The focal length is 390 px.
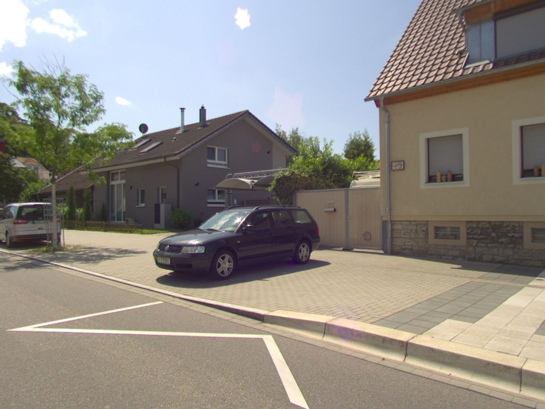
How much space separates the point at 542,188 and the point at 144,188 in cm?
2362

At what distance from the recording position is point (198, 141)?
2625cm

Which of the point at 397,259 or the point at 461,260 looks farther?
the point at 397,259

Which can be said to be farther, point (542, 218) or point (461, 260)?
point (461, 260)

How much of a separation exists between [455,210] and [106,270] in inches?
378

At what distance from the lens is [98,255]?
44.9 ft

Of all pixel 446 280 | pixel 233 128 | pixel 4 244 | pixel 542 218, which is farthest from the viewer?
pixel 233 128

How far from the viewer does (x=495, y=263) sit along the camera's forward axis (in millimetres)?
10113

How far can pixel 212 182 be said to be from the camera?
2633 cm

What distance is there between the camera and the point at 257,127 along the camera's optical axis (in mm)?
29075

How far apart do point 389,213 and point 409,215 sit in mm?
594

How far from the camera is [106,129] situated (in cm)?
1512

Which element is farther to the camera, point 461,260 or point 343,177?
point 343,177

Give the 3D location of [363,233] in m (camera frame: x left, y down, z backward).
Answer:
(-2.99, 0.93, -12.73)

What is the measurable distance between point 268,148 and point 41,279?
23255mm

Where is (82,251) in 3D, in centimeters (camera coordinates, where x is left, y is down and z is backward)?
(753, 180, -1531)

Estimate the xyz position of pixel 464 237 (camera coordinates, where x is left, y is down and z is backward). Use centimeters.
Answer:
(-527, 89, -1065)

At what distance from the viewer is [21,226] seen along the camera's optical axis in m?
14.6

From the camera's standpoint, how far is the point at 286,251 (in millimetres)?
9415

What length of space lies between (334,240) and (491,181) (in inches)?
205

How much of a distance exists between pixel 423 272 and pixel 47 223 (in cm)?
1246

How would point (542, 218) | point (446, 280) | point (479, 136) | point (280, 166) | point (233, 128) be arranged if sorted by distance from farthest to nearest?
point (280, 166), point (233, 128), point (479, 136), point (542, 218), point (446, 280)

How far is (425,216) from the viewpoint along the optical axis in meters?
11.2
